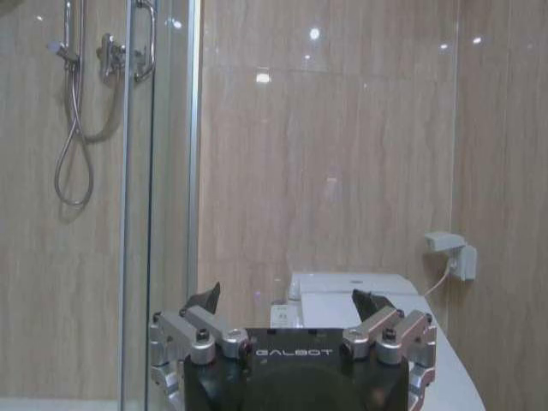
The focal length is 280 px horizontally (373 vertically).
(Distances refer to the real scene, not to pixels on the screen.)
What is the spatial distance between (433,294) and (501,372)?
0.291 meters

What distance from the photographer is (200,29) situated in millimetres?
1095

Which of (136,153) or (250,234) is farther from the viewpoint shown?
(250,234)

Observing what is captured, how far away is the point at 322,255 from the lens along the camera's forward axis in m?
1.140

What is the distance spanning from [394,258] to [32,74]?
1.560 metres

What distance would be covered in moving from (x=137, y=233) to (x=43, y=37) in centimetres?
88.3

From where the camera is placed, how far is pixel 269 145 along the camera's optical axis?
44.95 inches

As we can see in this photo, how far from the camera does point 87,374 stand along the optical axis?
1075mm

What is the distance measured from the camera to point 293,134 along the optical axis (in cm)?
114.2

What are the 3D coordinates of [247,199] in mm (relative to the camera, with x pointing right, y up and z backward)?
(-121, 43, -1136)

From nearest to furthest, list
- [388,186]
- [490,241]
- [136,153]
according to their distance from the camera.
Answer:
1. [136,153]
2. [490,241]
3. [388,186]

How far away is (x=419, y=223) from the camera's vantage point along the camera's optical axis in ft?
3.770

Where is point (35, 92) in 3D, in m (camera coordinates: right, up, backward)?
(-0.957, 0.361, -1.102)

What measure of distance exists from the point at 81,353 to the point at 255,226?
0.764 m

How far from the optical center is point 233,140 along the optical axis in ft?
3.755

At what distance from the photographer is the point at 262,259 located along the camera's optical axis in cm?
113.4

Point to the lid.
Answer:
(330, 306)

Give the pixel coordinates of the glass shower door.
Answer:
(158, 206)

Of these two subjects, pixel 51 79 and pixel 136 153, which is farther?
pixel 51 79
